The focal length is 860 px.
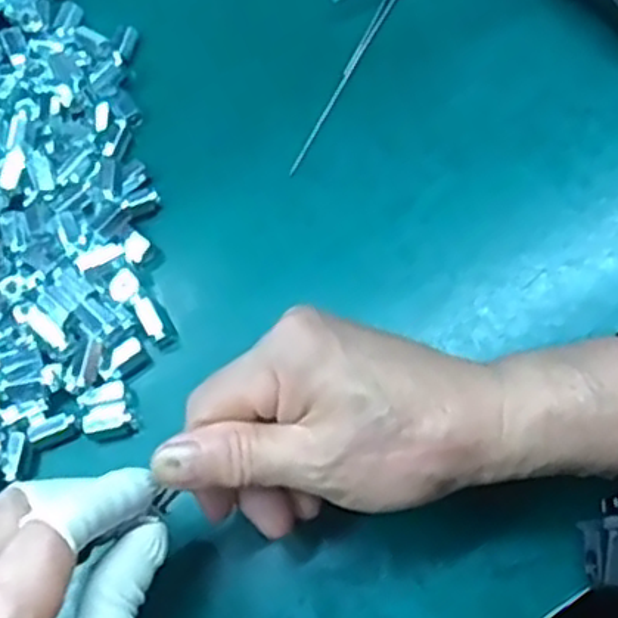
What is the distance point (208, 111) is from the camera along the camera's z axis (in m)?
0.452

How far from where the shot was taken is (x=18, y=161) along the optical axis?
423 millimetres

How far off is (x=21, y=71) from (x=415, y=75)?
0.654 ft

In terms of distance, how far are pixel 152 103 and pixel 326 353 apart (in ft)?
0.699

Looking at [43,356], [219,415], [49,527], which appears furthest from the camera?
[43,356]

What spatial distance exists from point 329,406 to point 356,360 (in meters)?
0.019

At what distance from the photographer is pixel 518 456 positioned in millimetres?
306

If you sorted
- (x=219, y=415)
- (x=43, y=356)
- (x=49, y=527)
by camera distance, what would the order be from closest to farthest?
(x=49, y=527), (x=219, y=415), (x=43, y=356)

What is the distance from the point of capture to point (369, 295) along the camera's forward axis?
407 mm

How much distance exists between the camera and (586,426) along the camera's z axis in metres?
0.302

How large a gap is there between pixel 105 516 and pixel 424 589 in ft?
0.451

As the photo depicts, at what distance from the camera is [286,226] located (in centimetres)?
42.6

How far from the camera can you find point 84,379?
1.317 feet

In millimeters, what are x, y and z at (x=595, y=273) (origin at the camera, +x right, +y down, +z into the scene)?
(133, -16, 393)

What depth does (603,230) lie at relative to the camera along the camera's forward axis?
398mm

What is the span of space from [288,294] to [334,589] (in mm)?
137

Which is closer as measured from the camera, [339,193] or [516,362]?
[516,362]

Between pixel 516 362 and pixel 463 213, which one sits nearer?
pixel 516 362

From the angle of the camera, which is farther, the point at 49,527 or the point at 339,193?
the point at 339,193

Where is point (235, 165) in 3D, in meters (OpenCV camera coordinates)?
(-0.037, -0.072, 0.440)

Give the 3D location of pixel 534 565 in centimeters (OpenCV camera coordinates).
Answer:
(9.3, 10.6, 35.1)

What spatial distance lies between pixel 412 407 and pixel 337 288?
0.389ft

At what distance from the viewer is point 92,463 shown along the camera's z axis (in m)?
0.403
